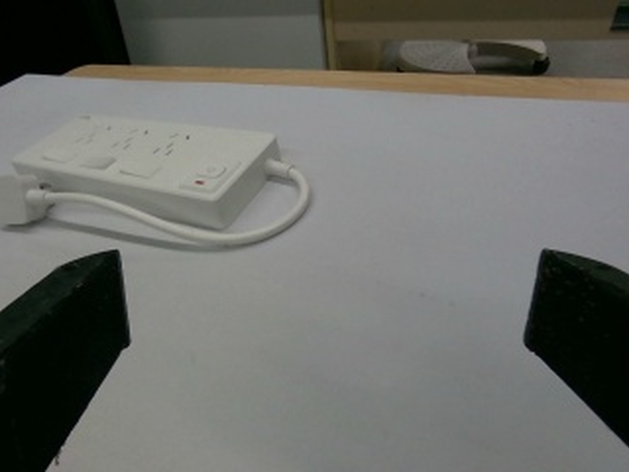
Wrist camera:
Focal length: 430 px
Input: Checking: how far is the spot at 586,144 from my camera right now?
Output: 30.7 centimetres
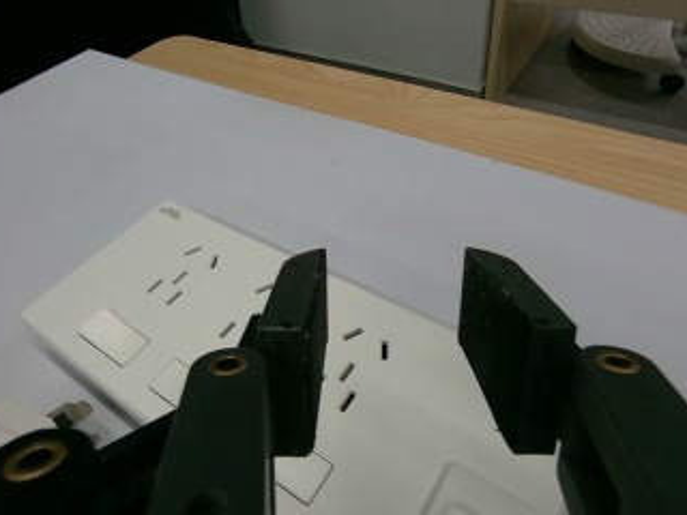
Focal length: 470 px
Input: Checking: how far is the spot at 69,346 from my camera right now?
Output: 18.5 centimetres
